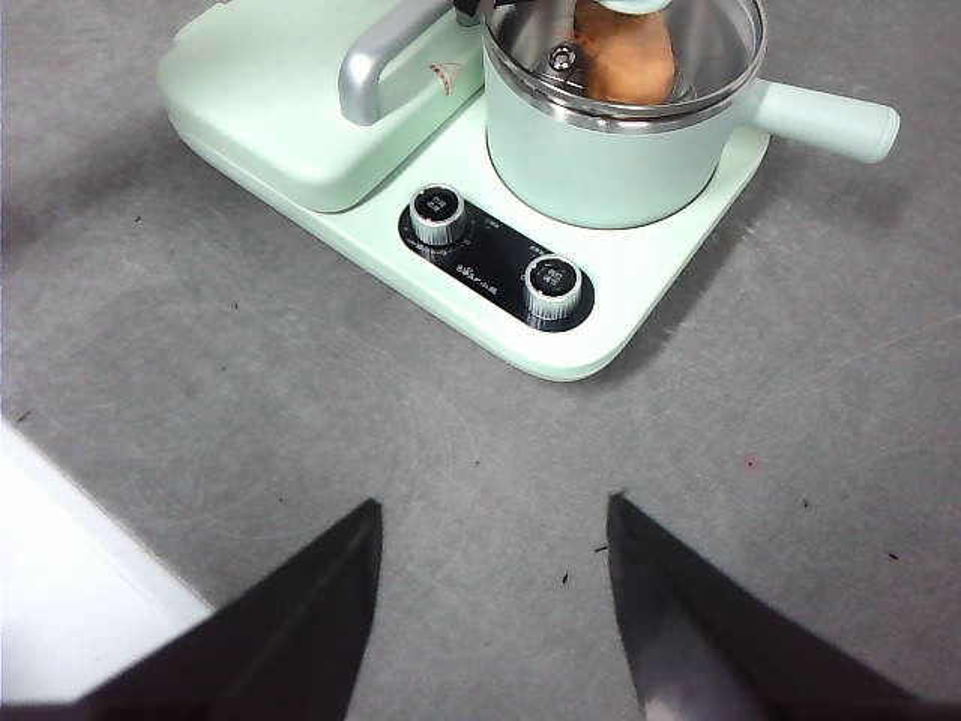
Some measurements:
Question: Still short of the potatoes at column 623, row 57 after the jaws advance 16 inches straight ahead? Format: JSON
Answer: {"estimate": false}

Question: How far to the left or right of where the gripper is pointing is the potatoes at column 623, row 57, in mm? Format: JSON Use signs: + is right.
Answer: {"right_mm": 71}

